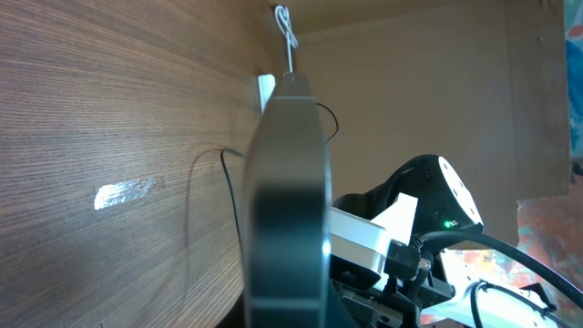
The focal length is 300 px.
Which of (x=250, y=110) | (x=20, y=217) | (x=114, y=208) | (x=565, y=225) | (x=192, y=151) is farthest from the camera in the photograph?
(x=565, y=225)

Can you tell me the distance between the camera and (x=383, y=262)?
0.131m

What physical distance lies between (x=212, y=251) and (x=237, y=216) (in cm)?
9.0

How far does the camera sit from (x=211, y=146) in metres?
0.426

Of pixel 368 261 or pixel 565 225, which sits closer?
pixel 368 261

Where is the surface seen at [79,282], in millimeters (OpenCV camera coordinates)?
(-160, 89, 220)

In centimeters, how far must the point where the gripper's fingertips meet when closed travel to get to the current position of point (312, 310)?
4.5

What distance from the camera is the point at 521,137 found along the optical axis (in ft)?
2.892

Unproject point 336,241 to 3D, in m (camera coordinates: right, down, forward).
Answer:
(0.021, 0.035, 0.136)

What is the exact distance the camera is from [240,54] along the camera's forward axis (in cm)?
55.1

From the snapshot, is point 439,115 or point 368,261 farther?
point 439,115

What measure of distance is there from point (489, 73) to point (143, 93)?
96.0cm

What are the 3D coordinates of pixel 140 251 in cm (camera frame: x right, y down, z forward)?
(-14.4, 8.3, 28.0)

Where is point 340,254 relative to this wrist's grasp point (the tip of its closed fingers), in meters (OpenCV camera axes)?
(0.023, 0.007, 0.039)

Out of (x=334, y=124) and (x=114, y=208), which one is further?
(x=334, y=124)

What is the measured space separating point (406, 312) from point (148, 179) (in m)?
0.258

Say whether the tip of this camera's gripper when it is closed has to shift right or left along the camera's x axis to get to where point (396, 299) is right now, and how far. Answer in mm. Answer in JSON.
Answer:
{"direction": "right", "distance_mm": 67}

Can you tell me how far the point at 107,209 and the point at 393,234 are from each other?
234mm

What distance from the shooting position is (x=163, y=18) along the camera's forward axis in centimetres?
34.4

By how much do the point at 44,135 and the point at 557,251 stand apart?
3103 mm

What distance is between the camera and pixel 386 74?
937mm

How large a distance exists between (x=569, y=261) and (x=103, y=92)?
3145 mm

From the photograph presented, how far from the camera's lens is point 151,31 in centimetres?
32.1

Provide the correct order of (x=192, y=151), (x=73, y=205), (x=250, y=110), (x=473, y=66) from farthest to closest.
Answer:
(x=473, y=66), (x=250, y=110), (x=192, y=151), (x=73, y=205)

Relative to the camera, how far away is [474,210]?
0.751 feet

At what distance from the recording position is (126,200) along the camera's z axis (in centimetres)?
26.9

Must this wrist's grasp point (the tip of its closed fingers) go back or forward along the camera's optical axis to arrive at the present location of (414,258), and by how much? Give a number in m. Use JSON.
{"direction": "forward", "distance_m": 0.040}
